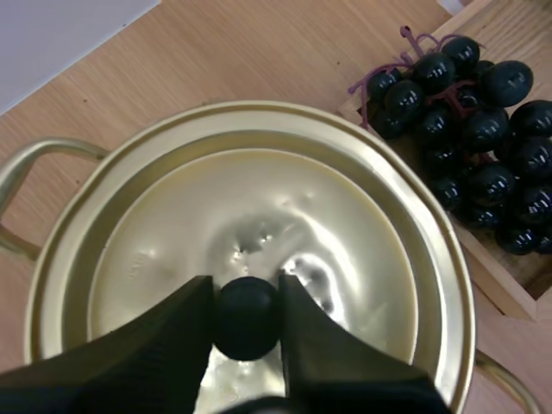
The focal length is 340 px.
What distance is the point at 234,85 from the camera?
22.7 centimetres

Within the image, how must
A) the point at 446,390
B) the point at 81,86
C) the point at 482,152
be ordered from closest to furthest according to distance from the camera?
the point at 446,390, the point at 482,152, the point at 81,86

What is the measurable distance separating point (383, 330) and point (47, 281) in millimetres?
133

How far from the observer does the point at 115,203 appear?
13.7 centimetres

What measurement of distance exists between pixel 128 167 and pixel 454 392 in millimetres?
154

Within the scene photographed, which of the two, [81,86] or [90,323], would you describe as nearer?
[90,323]

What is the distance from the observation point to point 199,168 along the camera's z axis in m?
0.14

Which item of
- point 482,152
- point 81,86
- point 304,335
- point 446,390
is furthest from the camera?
point 81,86

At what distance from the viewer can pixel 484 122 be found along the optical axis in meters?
0.16

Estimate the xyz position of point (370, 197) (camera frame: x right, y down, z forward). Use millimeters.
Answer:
(37, -4, 141)

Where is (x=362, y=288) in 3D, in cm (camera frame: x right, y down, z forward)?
(3.2, 3.3, 13.3)

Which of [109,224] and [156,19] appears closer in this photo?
[109,224]

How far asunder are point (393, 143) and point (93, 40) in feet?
0.69

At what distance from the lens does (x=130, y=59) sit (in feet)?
0.75

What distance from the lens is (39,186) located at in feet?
0.70

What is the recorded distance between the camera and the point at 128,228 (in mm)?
139

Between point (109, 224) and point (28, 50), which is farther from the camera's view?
point (28, 50)

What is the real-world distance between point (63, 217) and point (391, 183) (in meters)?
0.14

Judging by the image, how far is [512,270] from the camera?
199 millimetres

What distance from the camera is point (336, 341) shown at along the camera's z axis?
7.4 centimetres

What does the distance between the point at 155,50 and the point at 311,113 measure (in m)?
0.15

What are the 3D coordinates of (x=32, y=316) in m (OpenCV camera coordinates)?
(-0.097, 0.043, 0.128)
